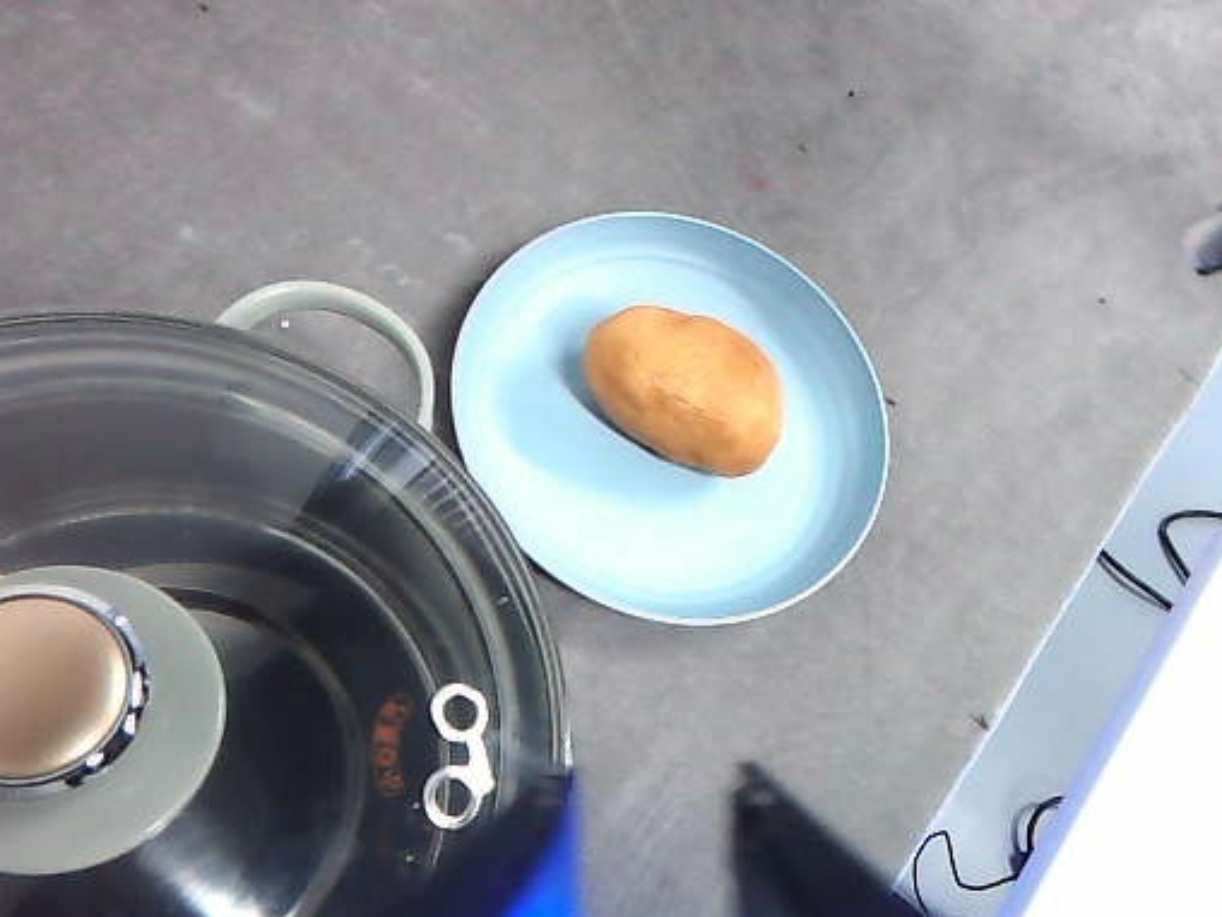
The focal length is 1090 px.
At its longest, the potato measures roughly 9.1cm.
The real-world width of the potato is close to 6.1cm.
